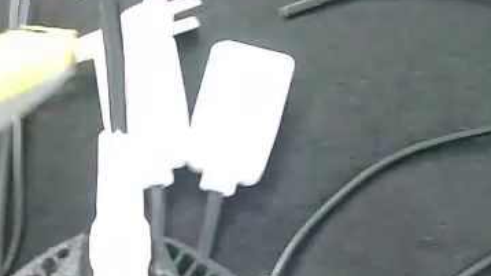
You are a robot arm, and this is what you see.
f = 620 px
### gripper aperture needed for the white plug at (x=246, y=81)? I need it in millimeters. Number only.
31

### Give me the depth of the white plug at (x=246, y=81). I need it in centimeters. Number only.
22.8

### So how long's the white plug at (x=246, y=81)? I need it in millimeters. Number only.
56

